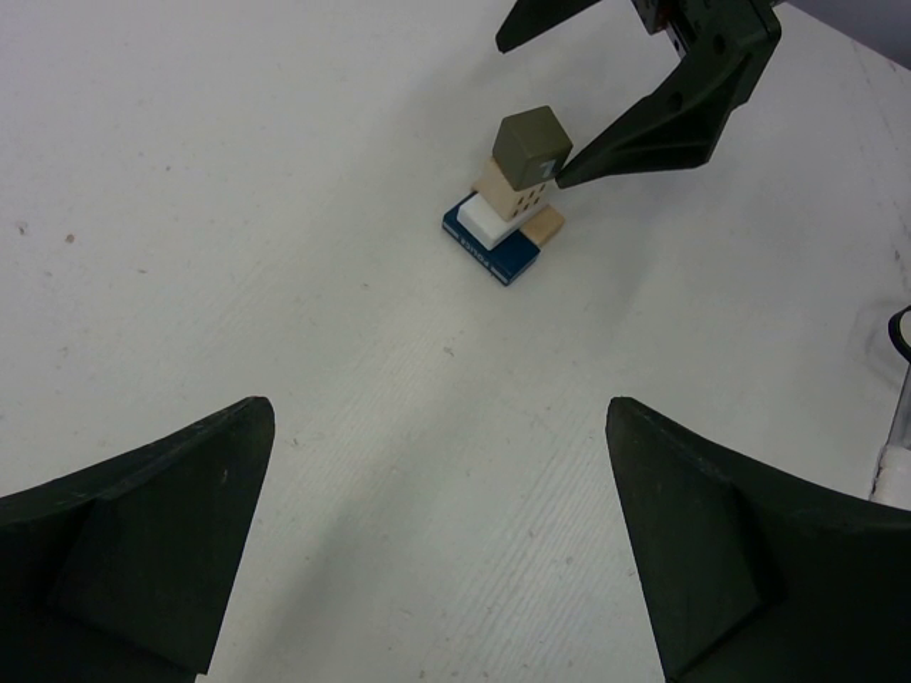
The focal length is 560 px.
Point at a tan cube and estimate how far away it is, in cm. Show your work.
Pixel: (491, 185)
Edges: (478, 180), (532, 206)
Apparent span = √((532 − 478)² + (206 − 180)²) = 60 px
Physical span ≈ 3.6 cm
Depth = focal length × physical span / apparent span = 560 × 3.6 / 60 = 33.6 cm
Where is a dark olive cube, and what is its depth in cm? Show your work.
Pixel: (533, 145)
Edges: (511, 115), (550, 178)
Apparent span = √((550 − 511)² + (178 − 115)²) = 74 px
Physical span ≈ 4.2 cm
Depth = focal length × physical span / apparent span = 560 × 4.2 / 74 = 31.8 cm
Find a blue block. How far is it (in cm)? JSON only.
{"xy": [517, 252], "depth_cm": 35.7}
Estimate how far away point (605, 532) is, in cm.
31.6
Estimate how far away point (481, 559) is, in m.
0.300
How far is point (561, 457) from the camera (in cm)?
32.8
